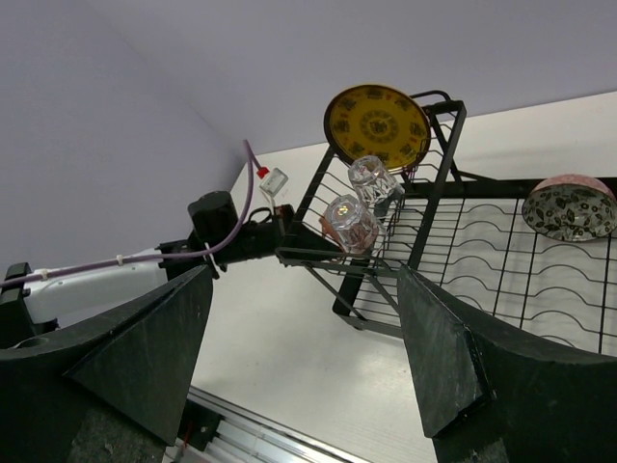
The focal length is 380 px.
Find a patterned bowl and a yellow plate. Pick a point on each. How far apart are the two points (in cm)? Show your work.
Patterned bowl: at (571, 206), depth ≈ 56.6 cm
Yellow plate: at (371, 120), depth ≈ 52.4 cm
Gap across the image ≈ 33.0 cm
Depth gap = 56.6 - 52.4 = 4.2 cm
Straight-line distance = √(gap across the image² + depth gap²) = √(33.0² + 4.2²) = 33.3 cm
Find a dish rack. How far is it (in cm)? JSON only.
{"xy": [457, 227], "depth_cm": 66.5}
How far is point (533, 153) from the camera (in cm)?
68.8
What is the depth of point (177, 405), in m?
0.116
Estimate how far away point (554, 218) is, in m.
0.575
